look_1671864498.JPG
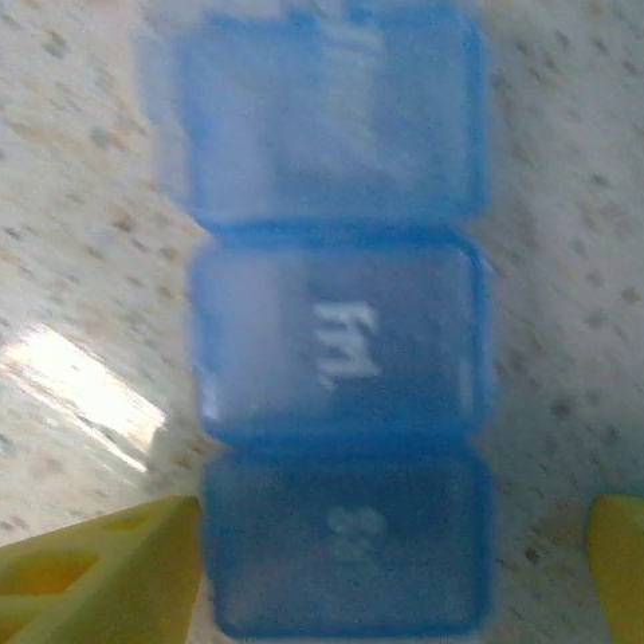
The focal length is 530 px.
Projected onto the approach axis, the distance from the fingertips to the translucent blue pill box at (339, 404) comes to 9 millimetres.
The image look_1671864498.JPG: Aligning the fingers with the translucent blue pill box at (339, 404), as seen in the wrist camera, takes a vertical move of 19 millimetres up.
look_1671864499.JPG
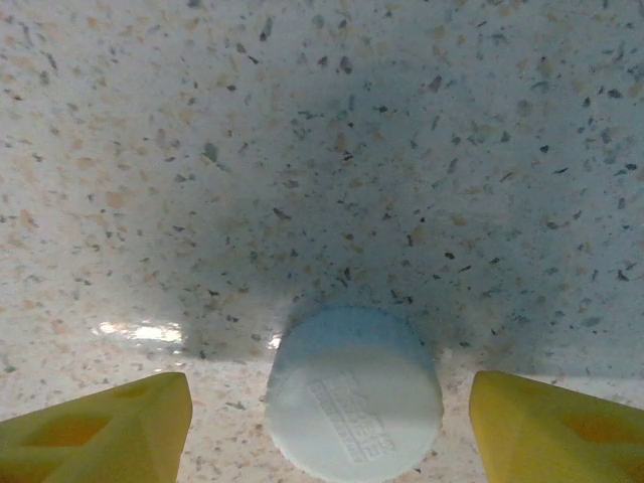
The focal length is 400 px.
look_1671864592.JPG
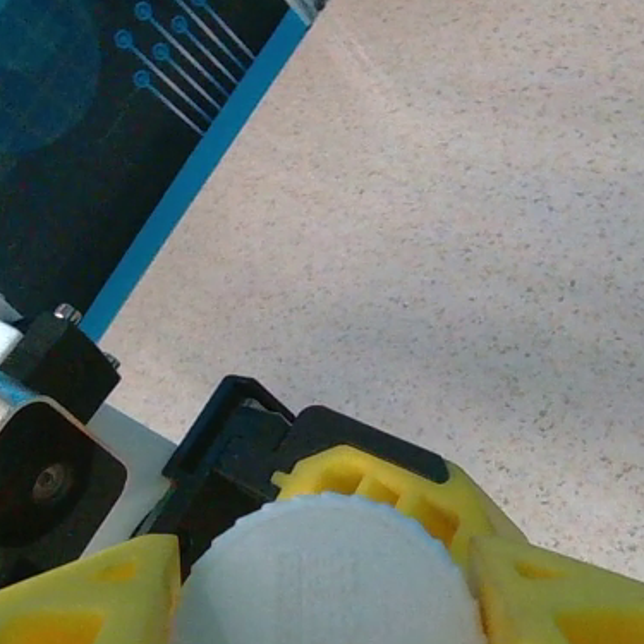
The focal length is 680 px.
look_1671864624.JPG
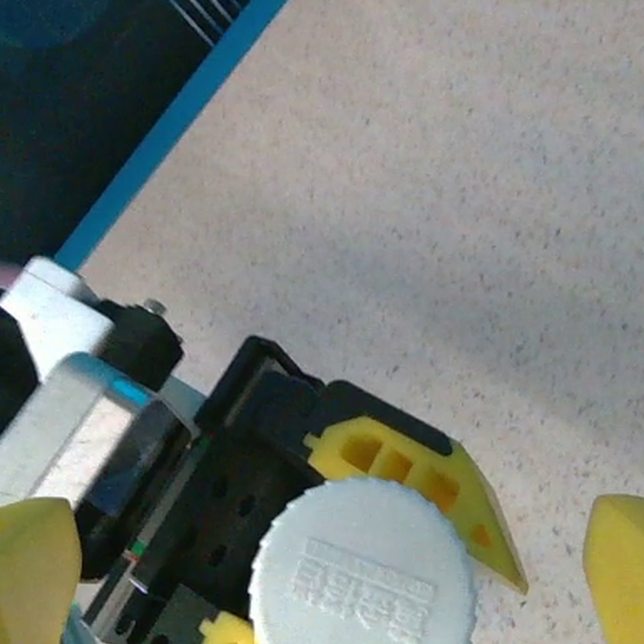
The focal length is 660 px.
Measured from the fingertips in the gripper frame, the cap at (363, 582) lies 6 millimetres right, 27 millimetres down and 13 millimetres forward.
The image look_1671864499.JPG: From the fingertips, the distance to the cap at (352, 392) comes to 9 millimetres.
